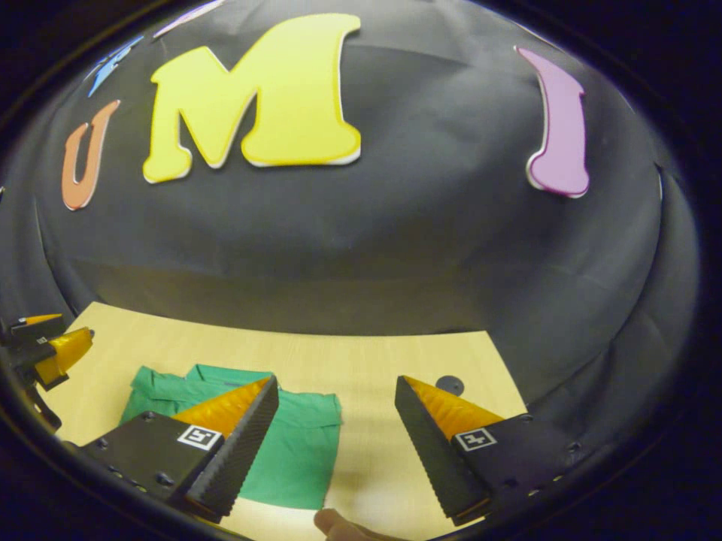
For this image, determine the depth of the spot at pixel 240,186. No need to be exact.
28 centimeters.
Of the spot at pixel 467,427 and the spot at pixel 213,134, which lies nearer to the camera?
The spot at pixel 467,427.
depth of the spot at pixel 286,140
No need to be exact.
25 centimeters.
